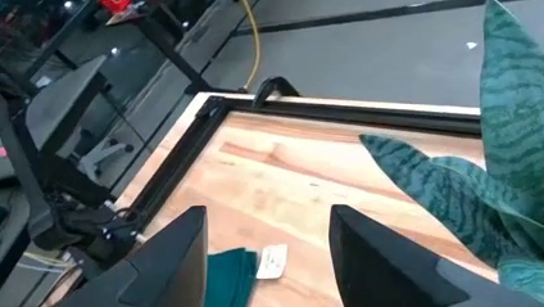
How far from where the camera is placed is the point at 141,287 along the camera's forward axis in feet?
0.21

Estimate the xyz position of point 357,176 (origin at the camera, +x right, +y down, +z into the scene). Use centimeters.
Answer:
(11.0, 3.0, 55.8)

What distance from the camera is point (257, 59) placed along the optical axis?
9.664ft

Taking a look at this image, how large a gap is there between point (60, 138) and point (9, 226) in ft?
0.92

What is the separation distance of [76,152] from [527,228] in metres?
3.55

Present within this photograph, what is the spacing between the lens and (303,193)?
59.6 cm

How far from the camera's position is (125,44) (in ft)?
12.04

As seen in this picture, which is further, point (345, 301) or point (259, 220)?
point (259, 220)

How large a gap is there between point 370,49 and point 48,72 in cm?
273.7

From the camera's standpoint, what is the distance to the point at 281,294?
510 mm

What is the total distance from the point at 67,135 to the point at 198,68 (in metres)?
2.38

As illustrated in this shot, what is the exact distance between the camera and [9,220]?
1.09 metres

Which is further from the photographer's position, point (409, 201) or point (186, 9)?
point (186, 9)

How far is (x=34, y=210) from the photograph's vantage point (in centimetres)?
66.9

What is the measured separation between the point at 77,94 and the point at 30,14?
277.3 centimetres

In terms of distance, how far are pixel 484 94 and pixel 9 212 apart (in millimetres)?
1245

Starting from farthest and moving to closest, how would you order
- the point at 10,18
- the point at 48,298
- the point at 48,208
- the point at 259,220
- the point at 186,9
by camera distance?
the point at 186,9, the point at 10,18, the point at 48,298, the point at 48,208, the point at 259,220

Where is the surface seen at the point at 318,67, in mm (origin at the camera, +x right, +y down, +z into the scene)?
(262, -492, 2415)

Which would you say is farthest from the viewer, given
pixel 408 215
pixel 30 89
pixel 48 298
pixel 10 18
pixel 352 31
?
pixel 10 18

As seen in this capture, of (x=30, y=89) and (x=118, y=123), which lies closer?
(x=30, y=89)

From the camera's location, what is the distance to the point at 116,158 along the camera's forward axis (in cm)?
331.7

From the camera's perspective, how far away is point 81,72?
1351 millimetres

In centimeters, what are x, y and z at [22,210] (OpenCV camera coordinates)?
(-69.5, 15.8, 110.0)
